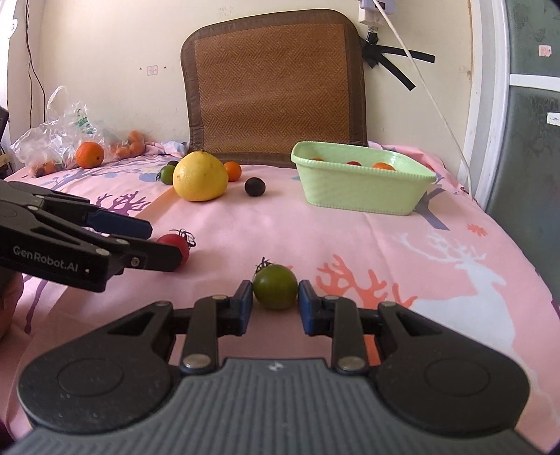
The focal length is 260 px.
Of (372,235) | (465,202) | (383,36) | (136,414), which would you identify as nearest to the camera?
(136,414)

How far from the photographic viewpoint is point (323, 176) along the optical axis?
264mm

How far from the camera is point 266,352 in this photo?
0.416 feet

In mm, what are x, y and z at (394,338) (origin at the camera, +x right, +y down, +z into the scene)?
(34, 32, 63)

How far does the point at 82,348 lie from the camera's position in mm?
48

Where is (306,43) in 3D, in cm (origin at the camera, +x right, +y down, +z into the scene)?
(6.3, -36.0, 42.4)

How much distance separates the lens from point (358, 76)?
1.426ft

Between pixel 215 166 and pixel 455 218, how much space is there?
0.991 feet

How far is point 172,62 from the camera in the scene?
1.621ft

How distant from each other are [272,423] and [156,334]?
0.05 m

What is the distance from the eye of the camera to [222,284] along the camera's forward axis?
0.17 meters

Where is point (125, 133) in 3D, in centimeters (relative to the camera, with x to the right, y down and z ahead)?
(-40.4, -25.0, 59.3)

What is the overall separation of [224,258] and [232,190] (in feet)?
0.48

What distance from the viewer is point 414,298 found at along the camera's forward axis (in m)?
0.16

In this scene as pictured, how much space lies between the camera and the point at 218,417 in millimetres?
37

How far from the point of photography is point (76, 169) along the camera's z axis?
45.8 centimetres

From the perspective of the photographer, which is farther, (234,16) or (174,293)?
(234,16)

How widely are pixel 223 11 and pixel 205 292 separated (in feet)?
1.90

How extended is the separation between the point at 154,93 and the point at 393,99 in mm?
556

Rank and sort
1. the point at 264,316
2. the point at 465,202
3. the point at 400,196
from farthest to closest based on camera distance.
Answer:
the point at 465,202 → the point at 400,196 → the point at 264,316

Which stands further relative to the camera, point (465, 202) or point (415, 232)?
point (465, 202)

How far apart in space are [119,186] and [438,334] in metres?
0.41

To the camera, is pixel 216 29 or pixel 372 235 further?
pixel 216 29
